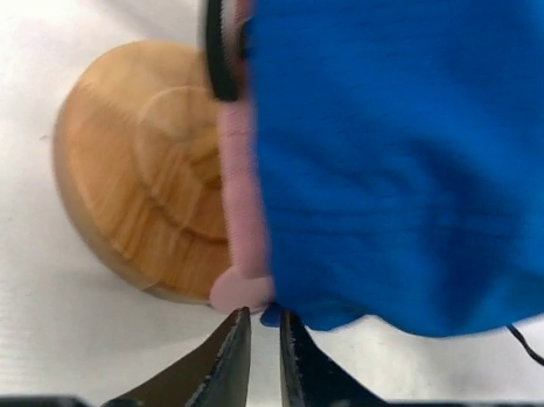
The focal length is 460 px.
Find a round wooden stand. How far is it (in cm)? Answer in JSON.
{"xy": [139, 183], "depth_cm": 21.9}
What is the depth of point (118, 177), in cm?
21.3
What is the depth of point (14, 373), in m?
0.188
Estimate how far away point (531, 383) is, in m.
0.524
